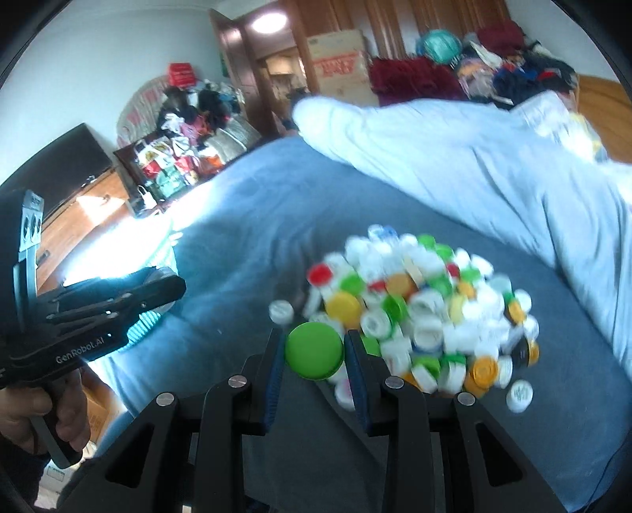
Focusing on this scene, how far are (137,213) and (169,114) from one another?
85.7 cm

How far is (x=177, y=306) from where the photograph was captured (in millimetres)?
362

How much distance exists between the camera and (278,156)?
966mm

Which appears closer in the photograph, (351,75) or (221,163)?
(351,75)

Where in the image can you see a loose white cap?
(518,395)

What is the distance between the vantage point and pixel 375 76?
114.5 cm

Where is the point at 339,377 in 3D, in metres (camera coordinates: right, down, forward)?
(0.029, 0.106, 0.229)

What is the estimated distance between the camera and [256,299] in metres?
0.342

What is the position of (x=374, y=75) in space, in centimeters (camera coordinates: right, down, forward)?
(41.5, -128.1, 114.7)

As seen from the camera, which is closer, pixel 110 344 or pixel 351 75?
pixel 110 344

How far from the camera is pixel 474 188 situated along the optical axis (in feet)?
1.248

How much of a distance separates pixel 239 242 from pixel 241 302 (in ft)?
0.617

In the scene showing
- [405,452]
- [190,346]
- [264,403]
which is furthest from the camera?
[190,346]

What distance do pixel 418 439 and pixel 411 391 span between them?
2.1 centimetres

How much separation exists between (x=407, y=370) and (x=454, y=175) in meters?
0.436

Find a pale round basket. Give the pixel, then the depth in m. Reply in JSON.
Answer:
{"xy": [158, 253], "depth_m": 0.304}

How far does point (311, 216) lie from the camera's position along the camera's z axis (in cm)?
50.2

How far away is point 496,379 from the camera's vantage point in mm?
172

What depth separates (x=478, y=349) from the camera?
0.188 m

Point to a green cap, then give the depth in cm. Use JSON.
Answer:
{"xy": [314, 350], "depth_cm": 11.0}
